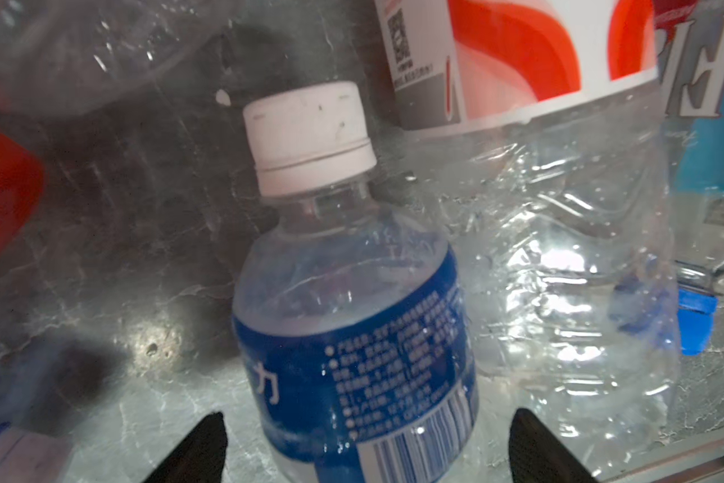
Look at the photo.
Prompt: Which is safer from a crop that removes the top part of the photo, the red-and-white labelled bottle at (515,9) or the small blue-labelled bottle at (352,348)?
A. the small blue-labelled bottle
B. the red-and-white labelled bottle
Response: A

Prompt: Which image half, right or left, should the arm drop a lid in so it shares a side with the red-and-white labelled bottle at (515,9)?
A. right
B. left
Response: A

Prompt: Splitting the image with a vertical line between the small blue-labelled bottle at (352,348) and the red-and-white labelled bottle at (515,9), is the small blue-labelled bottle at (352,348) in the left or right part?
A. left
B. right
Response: A

